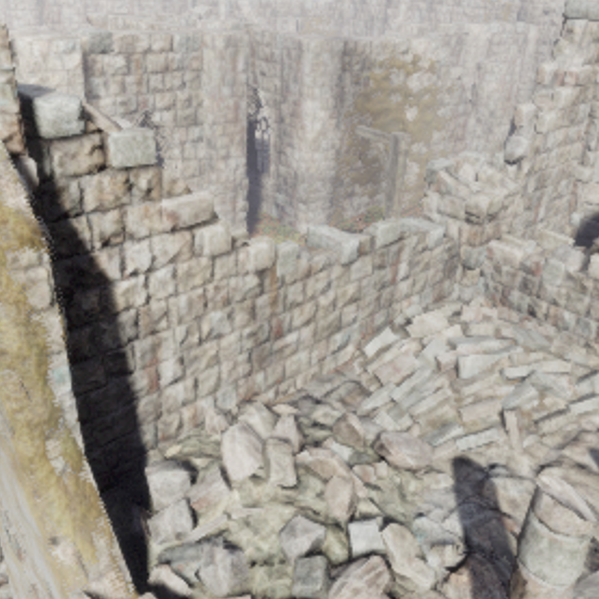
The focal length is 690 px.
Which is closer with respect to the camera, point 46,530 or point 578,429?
point 46,530

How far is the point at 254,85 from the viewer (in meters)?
23.9

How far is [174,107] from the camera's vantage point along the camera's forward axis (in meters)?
18.6

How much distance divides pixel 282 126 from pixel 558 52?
10.2 meters

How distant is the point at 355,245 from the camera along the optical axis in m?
10.8

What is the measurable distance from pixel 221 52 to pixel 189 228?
11732 mm

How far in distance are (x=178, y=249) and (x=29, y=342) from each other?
278 cm

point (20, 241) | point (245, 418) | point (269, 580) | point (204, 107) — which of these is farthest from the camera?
point (204, 107)

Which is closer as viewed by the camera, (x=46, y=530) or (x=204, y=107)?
(x=46, y=530)

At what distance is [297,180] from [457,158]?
31.7ft

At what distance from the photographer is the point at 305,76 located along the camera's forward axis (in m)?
21.4

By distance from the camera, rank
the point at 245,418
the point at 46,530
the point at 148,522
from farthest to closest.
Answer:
1. the point at 245,418
2. the point at 148,522
3. the point at 46,530

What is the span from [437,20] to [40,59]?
31416 mm

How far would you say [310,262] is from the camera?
10502 mm

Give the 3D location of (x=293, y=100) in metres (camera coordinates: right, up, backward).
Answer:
(-0.17, 6.26, -22.09)

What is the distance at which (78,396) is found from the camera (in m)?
8.00

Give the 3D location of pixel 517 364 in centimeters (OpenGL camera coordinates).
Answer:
(351, -105, -1094)

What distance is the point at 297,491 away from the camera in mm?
8099

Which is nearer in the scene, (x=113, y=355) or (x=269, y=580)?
(x=269, y=580)

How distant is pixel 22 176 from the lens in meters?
5.98

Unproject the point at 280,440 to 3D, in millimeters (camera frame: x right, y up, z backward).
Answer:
(-233, -1753, -8564)

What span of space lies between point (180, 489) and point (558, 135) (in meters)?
11.1

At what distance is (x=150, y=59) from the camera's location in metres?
17.6
